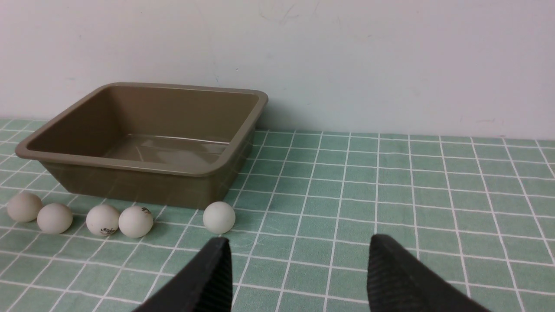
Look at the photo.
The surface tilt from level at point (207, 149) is 0 deg.
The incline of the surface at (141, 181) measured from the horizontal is 76 deg.
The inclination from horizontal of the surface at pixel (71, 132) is 83 deg.
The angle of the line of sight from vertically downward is 56 deg.
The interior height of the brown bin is 0.091 meters.
